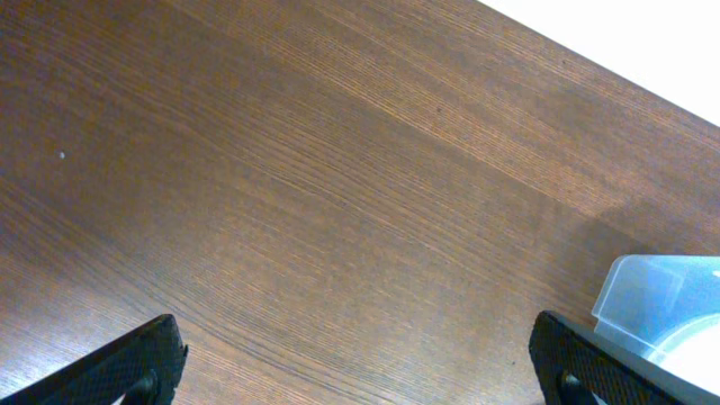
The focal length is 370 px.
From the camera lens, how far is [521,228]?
36.9 cm

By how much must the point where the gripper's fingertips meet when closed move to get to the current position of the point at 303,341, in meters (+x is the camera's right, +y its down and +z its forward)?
(-0.055, 0.099, 0.257)

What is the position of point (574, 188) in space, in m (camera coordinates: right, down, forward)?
(0.219, -0.016, 0.374)

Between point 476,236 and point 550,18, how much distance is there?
0.23 m

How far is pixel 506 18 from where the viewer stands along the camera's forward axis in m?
0.37

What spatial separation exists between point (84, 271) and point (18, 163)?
11.9 cm

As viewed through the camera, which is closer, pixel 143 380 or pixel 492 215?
pixel 143 380

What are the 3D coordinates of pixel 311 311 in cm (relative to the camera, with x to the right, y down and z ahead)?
(-4.9, 10.4, 35.3)

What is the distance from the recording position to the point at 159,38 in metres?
0.35

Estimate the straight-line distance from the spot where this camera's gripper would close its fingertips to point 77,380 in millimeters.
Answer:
58

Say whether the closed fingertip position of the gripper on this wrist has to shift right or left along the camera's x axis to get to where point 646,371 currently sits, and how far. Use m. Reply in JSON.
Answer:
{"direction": "right", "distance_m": 0.051}

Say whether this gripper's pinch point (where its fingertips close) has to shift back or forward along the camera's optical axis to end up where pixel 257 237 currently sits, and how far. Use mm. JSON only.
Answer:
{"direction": "forward", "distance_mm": 257}

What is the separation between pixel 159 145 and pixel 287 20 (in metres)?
0.17

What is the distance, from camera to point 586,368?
74 mm

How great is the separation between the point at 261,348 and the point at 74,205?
0.22m

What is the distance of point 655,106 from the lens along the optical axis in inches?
15.05

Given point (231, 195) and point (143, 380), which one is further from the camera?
point (231, 195)

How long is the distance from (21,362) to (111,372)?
393mm

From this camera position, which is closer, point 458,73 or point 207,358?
point 207,358

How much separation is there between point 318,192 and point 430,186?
0.363 ft

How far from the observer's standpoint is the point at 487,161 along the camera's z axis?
369mm

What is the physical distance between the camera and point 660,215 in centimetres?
37.9

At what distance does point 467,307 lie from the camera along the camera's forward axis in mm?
363

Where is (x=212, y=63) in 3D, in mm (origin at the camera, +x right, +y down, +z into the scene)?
(-146, -137, 355)

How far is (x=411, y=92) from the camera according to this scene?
0.37 metres
